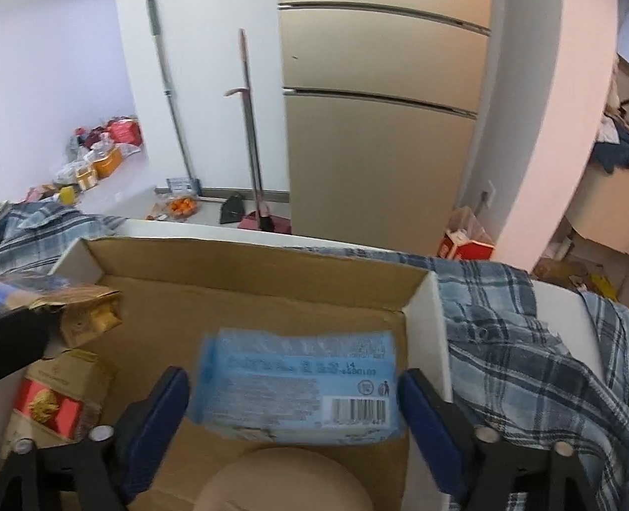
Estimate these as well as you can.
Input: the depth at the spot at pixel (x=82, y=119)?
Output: 78.3 in or so.
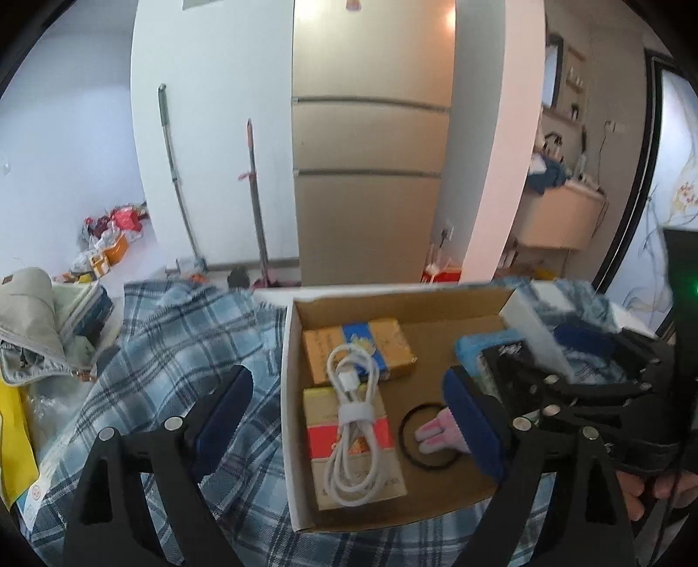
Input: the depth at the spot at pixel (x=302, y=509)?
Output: 4.3 in or so.
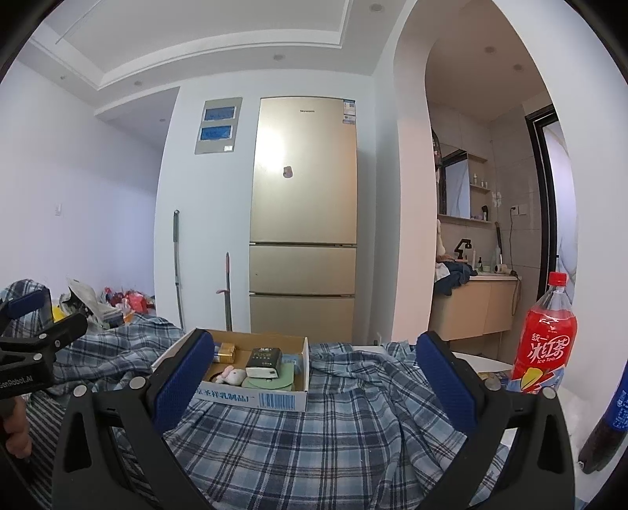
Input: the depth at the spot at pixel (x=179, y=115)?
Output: 59.9 in or so.
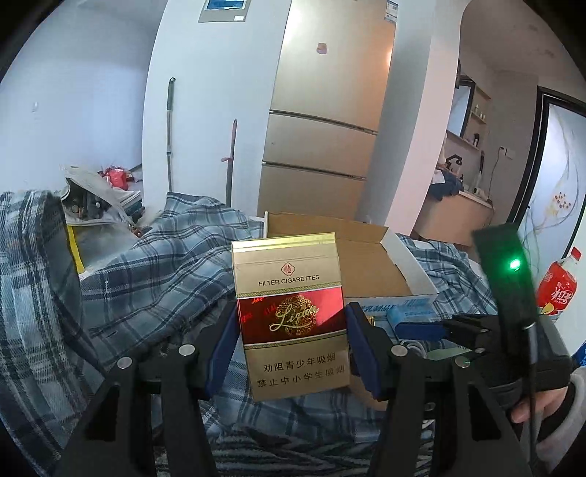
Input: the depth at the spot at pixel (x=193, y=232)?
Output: 12.2 in or so.
